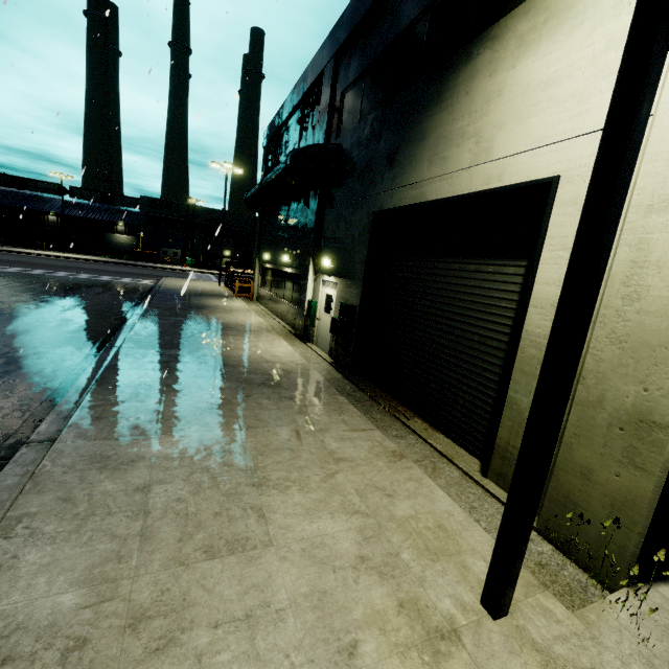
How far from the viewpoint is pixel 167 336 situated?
10930 millimetres

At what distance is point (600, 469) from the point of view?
3.74 metres

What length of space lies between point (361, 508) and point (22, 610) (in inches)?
125

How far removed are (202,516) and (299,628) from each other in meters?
1.59

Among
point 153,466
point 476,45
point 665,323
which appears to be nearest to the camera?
point 665,323

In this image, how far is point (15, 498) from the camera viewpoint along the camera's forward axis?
3.60 meters

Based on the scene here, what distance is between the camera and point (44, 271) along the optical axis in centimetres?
2561

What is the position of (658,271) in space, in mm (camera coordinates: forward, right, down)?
(3354, 3243, -634)

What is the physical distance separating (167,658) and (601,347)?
4.93 meters

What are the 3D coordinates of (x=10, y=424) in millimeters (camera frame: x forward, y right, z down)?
(5391, -5214, 1457)

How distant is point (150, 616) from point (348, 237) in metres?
9.45

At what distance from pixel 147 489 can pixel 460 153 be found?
725 cm

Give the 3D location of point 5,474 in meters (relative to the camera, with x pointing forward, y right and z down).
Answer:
(3.92, -3.85, 1.63)

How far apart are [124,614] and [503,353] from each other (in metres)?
5.62

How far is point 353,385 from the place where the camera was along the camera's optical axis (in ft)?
29.7

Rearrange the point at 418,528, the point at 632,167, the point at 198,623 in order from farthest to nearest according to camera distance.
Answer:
the point at 418,528
the point at 198,623
the point at 632,167

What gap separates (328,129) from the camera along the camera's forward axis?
11.9 meters

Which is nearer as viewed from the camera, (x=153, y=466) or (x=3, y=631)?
(x=3, y=631)

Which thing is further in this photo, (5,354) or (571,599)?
(5,354)

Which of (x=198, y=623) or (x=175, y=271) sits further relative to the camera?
(x=175, y=271)

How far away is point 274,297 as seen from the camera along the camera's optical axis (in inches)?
730

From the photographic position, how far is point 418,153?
24.0ft

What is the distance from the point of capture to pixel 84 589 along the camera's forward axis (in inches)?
110
